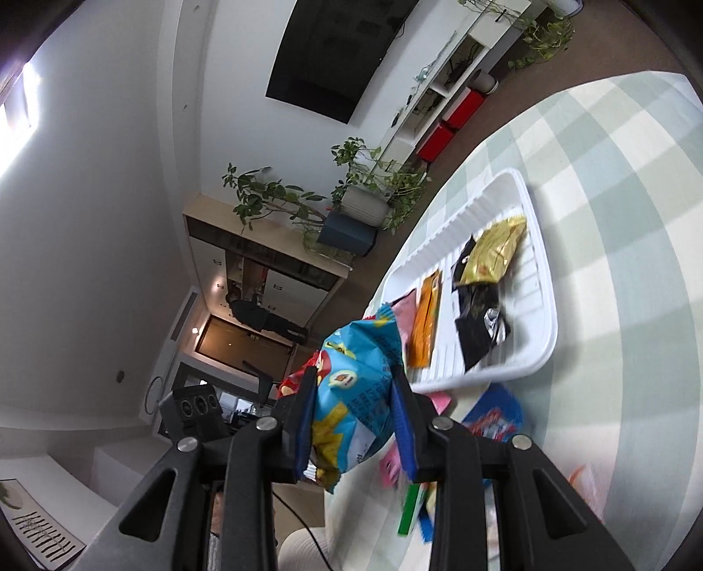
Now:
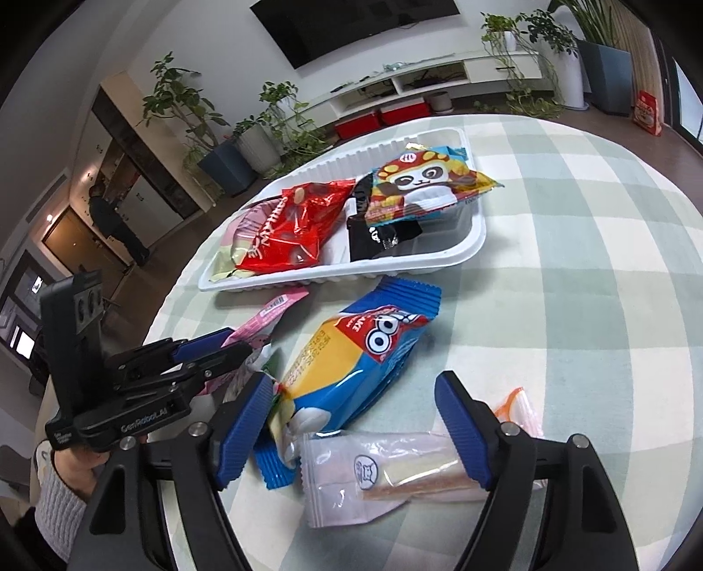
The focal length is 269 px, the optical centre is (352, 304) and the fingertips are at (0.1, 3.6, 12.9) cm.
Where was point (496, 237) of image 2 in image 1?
[578, 301]
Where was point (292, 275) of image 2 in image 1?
[427, 387]
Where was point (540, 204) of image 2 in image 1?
[612, 234]
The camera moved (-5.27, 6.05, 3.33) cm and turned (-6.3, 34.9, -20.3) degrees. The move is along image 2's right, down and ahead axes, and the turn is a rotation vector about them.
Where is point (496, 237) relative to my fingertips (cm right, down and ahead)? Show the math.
In image 1: (578, 301)
Lens distortion: too large to triangulate
Estimated depth ≈ 15.9 cm
Right of the camera ≈ 9.7 cm
Down from the camera ≈ -4.6 cm
From the fingertips = (right, down, depth) - fingertips = (9.7, -4.6, 15.9) - (0.1, 3.6, 12.9) = (9.6, -8.2, 3.0) cm
Between the fingers? no
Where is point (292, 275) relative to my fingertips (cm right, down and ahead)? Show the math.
In image 1: (427, 387)
Lens distortion: too large to triangulate
Estimated depth ≈ 18.3 cm
Right of the camera = (x - centre x) × depth / focal length = (292 - 352) × 18.3 / 269 = -4.1 cm
Down from the camera = (y - centre y) × depth / focal length = (275 - 304) × 18.3 / 269 = -2.0 cm
From the fingertips = (right, down, depth) - fingertips = (-4.1, -2.0, 18.3) - (0.1, 3.6, 12.9) = (-4.2, -5.6, 5.4) cm
Between the fingers? no
